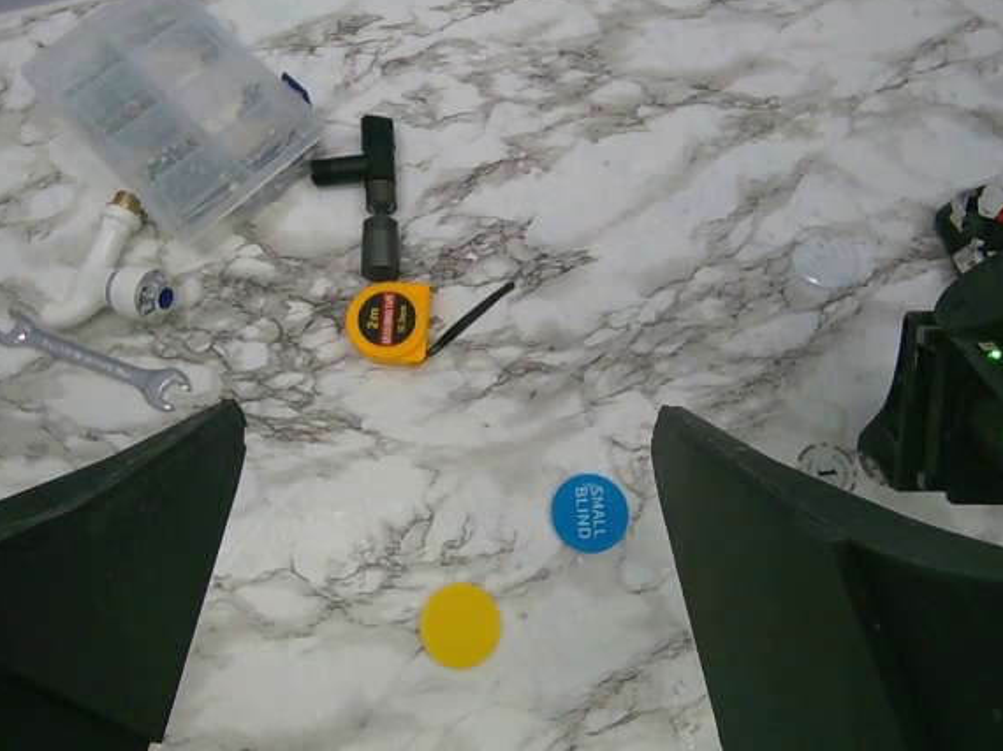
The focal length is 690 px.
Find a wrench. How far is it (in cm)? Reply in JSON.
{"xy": [152, 382], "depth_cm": 47.5}
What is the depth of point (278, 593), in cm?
43.5
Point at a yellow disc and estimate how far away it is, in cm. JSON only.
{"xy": [461, 623], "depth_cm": 42.8}
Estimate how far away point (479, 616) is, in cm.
42.9
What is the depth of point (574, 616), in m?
0.43
